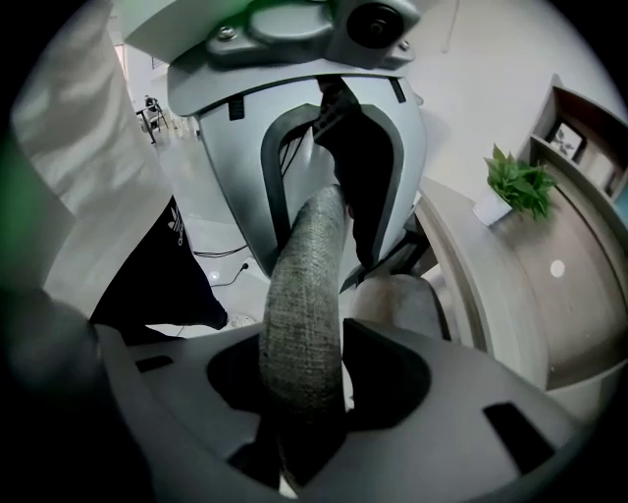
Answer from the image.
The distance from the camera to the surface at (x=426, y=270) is 65.2 cm.
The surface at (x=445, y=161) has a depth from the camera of 63.8 cm.
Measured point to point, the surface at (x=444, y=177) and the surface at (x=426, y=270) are 56.6 cm apart.
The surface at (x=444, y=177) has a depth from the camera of 66.6 cm.
